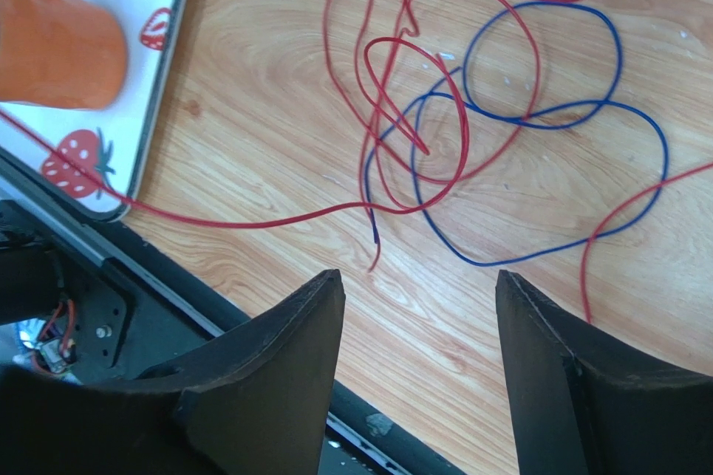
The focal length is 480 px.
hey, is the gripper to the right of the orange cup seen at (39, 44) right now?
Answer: Yes.
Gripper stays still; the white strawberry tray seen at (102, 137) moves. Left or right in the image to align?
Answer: right
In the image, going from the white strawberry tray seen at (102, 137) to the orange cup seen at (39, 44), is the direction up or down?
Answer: up
